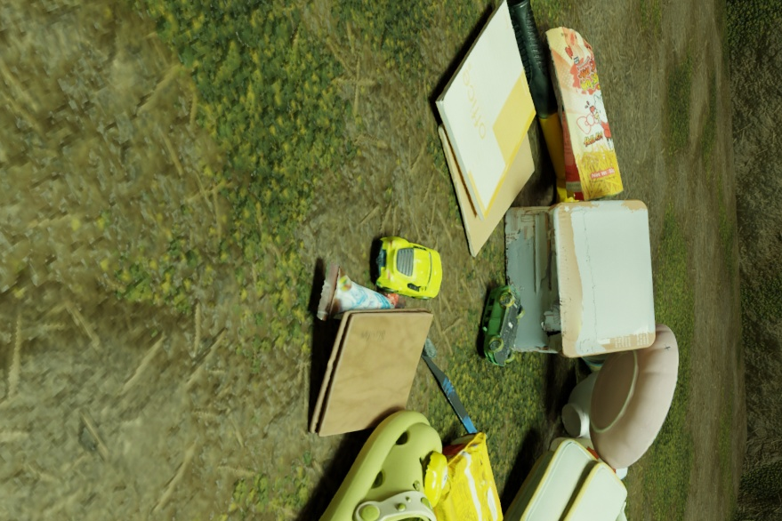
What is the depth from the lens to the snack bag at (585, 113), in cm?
102.6
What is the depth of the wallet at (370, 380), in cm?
65.2
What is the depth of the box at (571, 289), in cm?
97.0
